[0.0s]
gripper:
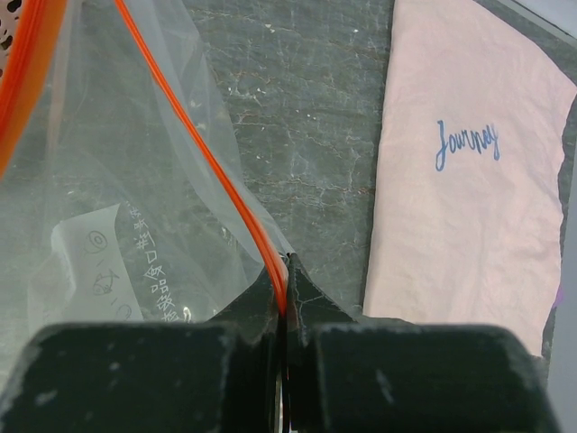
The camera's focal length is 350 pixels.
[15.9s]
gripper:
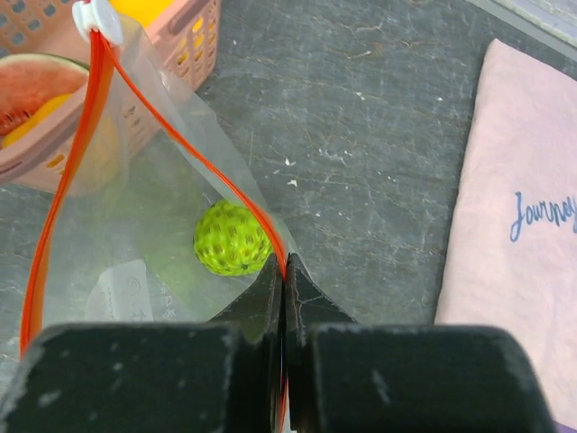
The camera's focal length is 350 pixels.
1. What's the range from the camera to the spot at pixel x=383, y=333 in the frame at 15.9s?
3.4 centimetres
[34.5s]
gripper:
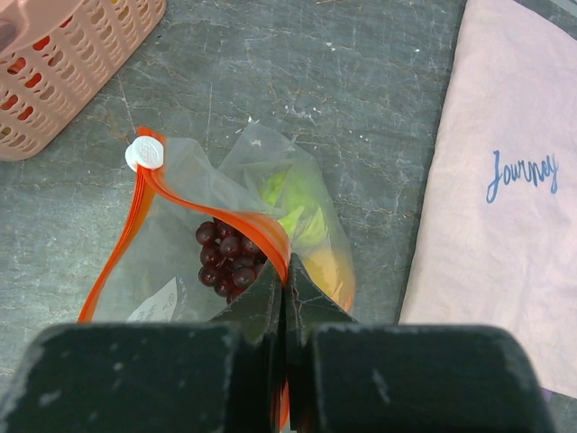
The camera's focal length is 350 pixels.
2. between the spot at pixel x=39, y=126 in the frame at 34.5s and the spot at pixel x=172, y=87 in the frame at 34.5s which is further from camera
the spot at pixel x=172, y=87 in the frame at 34.5s
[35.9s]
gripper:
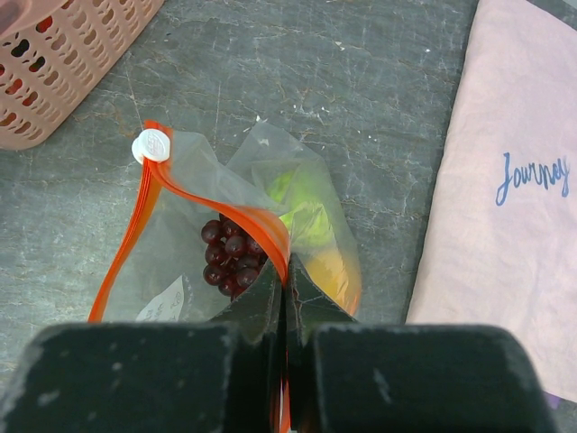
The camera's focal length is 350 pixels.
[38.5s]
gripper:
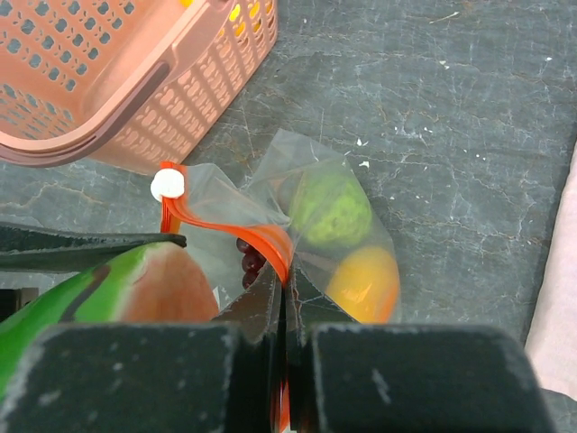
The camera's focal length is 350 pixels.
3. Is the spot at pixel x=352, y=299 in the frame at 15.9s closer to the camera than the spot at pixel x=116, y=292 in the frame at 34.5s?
no
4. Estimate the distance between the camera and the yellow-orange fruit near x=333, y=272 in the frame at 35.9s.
36.8 centimetres
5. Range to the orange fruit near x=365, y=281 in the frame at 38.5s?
33.9 centimetres
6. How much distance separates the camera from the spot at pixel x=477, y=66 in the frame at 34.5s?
40.0 centimetres
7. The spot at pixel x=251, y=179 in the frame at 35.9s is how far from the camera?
35.9 centimetres
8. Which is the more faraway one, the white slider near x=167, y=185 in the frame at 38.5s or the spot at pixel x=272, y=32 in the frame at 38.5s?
the spot at pixel x=272, y=32 in the frame at 38.5s
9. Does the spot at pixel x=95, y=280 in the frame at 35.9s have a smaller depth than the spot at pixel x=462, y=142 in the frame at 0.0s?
yes
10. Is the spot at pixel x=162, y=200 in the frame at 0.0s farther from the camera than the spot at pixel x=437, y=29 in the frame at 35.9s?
no
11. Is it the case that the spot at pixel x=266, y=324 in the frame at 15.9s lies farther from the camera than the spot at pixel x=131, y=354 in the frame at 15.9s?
yes
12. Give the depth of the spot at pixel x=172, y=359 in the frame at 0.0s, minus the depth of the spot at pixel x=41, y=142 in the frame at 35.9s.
-29.6 centimetres
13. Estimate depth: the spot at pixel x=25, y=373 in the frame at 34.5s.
3.2 centimetres
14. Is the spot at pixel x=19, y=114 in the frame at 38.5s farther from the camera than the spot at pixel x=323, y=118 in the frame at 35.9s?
no
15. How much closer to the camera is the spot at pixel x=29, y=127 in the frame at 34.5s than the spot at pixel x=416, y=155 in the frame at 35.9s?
11.6 centimetres
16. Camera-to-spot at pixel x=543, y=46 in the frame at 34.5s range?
41.8 centimetres
